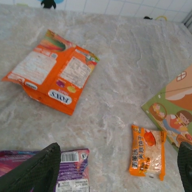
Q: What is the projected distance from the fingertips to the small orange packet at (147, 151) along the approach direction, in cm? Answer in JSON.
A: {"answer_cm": 15.2}
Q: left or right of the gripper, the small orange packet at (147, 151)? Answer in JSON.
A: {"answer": "right"}
